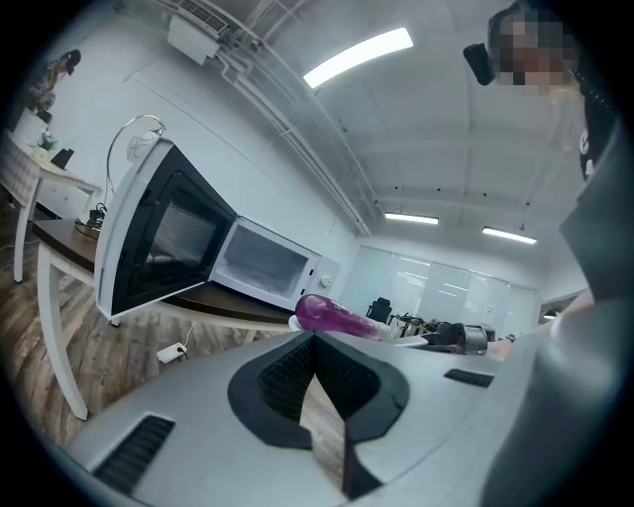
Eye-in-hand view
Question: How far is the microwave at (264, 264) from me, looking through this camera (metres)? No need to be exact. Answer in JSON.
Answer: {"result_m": 0.7}

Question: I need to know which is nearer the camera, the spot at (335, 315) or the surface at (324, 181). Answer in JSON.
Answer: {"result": "spot at (335, 315)"}

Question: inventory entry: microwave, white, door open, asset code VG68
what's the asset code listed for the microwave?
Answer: the asset code for the microwave is VG68.

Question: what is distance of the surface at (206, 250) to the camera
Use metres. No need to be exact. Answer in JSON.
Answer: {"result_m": 0.4}

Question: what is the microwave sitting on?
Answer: a table with a dark top

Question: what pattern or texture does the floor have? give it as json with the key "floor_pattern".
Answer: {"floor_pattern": "wood planks"}

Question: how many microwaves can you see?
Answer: there's one microwave.

